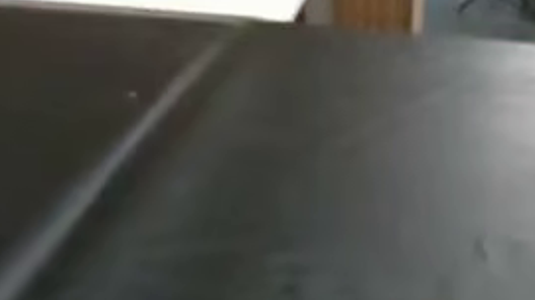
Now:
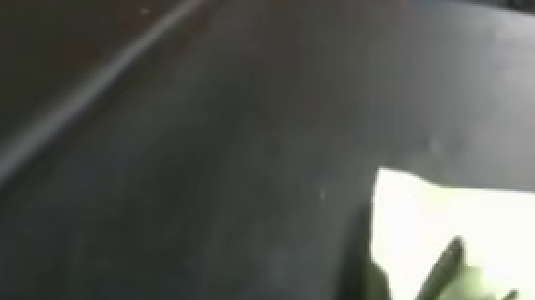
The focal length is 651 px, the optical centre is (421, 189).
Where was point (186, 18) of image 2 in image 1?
[181, 101]
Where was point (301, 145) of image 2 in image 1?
[326, 273]
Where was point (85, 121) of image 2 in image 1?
[56, 271]
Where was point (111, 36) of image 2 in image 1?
[93, 136]
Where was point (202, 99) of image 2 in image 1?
[201, 217]
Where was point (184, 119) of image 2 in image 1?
[179, 251]
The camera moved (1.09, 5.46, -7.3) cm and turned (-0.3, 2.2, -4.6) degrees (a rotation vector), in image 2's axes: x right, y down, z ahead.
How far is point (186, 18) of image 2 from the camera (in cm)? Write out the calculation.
In image 1: (181, 101)
Lens distortion: small
Corrected for the turn = (181, 101) rotated by (0.3, -2.2, 4.6) degrees = (160, 76)
Parallax in y = 76 - 18 = 58 px
Pixels from centre = 76 - 189 = -113 px
Depth = (focal length × move down - pixels from centre × move ahead) / parallax = (651 × 5.46 - (-113) × (-7.3)) / 58 = (3554.46 - 824.9) / 58 = 2729.56 / 58 = 47.1 cm
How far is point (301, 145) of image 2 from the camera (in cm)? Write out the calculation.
In image 1: (326, 273)
Lens distortion: small
Corrected for the turn = (326, 273) rotated by (0.3, -2.2, 4.6) degrees = (294, 261)
Parallax in y = 261 - 145 = 116 px
Pixels from centre = 261 - 189 = 72 px
Depth = (focal length × move down - pixels from centre × move ahead) / parallax = (651 × 5.46 - 72 × (-7.3)) / 116 = (3554.46 - (-525.6)) / 116 = 4080.06 / 116 = 35.2 cm
